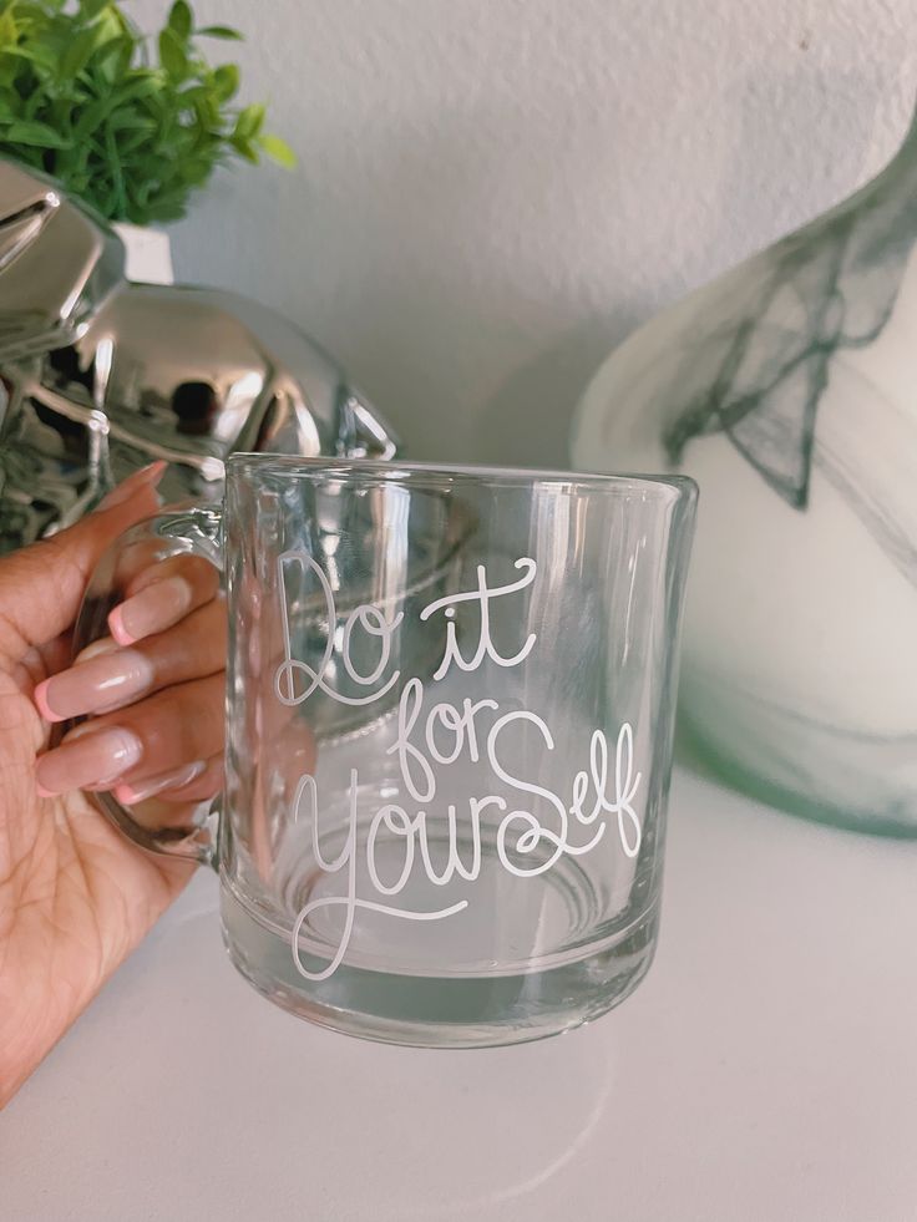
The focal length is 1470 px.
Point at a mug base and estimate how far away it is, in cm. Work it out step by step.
Position in the image: (441, 995)
Endpoints: (232, 962), (628, 995)
Apparent size = √((628 - 232)² + (995 - 962)²) = 397 px
True size ≈ 6.8 cm
Depth = focal length · true size / apparent size = 1470 · 6.8 / 397 = 25.2 cm
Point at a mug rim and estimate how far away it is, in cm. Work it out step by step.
Position in the image: (461, 473)
Endpoints: (226, 459), (697, 485)
Apparent size = √((697 - 226)² + (485 - 459)²) = 472 px
True size ≈ 7.9 cm
Depth = focal length · true size / apparent size = 1470 · 7.9 / 472 = 24.6 cm
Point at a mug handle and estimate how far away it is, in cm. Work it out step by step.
Position in the image: (95, 625)
Endpoints: (150, 518), (155, 852)
Apparent size = √((155 - 150)² + (852 - 518)²) = 334 px
True size ≈ 6.7 cm
Depth = focal length · true size / apparent size = 1470 · 6.7 / 334 = 29.5 cm
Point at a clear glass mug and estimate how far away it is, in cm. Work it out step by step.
Position in the image: (436, 739)
Endpoints: (411, 465), (466, 1043)
Apparent size = √((466 - 411)² + (1043 - 465)²) = 581 px
True size ≈ 10.0 cm
Depth = focal length · true size / apparent size = 1470 · 10.0 / 581 = 25.3 cm
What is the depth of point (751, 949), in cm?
29.8
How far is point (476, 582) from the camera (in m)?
0.244
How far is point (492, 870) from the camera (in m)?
0.254
